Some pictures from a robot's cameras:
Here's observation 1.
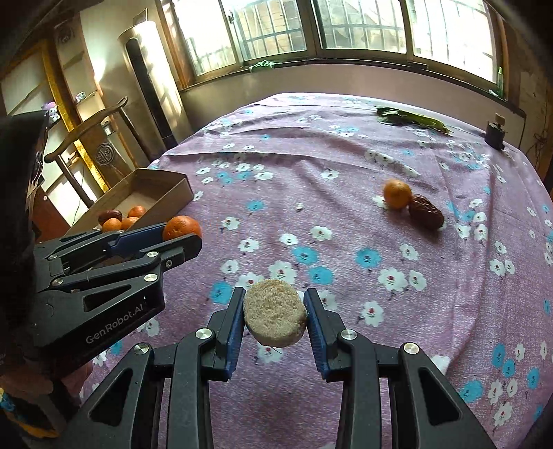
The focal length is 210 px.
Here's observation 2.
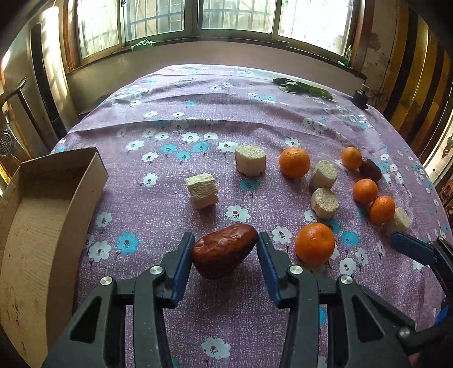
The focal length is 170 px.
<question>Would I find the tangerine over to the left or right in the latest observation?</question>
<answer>right</answer>
